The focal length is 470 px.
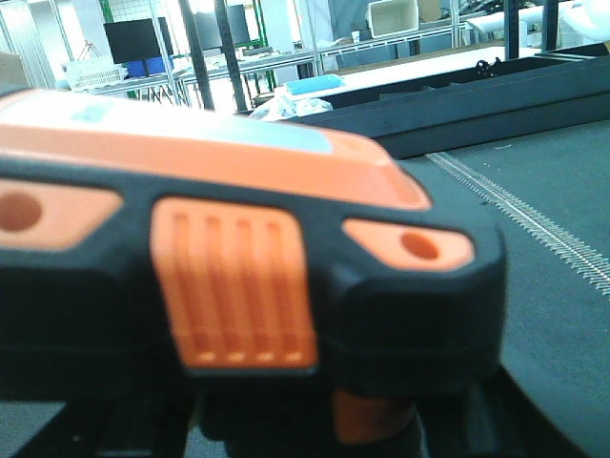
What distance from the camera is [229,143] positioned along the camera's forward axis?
7.5cm

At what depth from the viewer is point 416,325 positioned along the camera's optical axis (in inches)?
2.48

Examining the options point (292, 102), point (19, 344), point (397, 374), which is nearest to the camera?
point (19, 344)

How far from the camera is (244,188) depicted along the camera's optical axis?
2.69 inches

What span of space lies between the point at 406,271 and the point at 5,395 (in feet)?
0.18

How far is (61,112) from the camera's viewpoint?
0.253 feet

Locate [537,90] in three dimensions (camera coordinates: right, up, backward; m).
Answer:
(0.336, 0.180, -0.681)

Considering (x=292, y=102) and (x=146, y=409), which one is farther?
(x=292, y=102)

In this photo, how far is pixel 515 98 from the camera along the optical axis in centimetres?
68.5

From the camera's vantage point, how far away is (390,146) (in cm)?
70.5

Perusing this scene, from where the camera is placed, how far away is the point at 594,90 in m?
0.68

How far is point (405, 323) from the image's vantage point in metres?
0.06

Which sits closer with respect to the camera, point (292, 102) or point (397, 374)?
point (397, 374)

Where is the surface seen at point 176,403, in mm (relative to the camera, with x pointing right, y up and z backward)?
(-23, -35, -88)

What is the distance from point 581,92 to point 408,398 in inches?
29.41

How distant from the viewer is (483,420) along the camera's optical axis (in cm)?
7.6

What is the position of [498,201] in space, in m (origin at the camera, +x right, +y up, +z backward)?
(0.206, 0.014, -0.500)

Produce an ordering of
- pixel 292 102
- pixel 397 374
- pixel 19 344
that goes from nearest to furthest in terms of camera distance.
pixel 19 344, pixel 397 374, pixel 292 102

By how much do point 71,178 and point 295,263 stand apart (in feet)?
0.11

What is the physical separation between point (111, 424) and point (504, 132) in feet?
2.36

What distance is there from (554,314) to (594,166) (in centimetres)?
30.4

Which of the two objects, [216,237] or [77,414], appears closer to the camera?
[216,237]

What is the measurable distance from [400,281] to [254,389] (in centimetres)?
2.8
